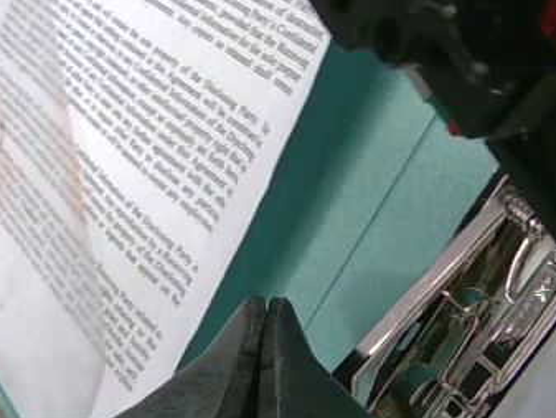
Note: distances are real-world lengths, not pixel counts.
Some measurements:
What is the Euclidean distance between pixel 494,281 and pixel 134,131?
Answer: 13.3 cm or so.
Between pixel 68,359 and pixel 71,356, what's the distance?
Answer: About 0.2 cm.
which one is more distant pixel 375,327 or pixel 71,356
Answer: Pixel 71,356 is further away.
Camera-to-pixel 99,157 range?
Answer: Approximately 23.5 cm.
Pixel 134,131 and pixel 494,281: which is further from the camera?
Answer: It's pixel 134,131.
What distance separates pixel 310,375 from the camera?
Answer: Somewhere near 9.6 cm.
